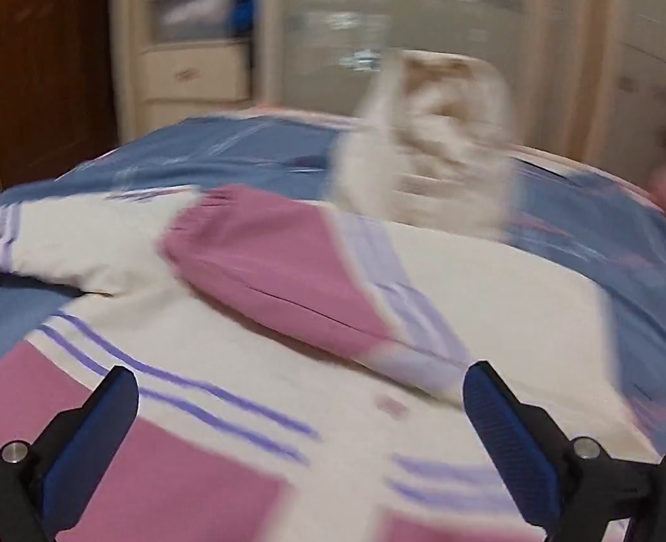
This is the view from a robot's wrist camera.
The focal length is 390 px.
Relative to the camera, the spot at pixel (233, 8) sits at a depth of 99.2 centimeters.
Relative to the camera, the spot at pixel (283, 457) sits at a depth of 22.3 centimeters.
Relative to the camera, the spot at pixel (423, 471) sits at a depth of 22.2 centimeters.
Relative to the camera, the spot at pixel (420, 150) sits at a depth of 49.1 centimeters.
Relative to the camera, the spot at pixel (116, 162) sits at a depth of 64.2 centimeters.
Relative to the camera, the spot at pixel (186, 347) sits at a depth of 28.5 centimeters.
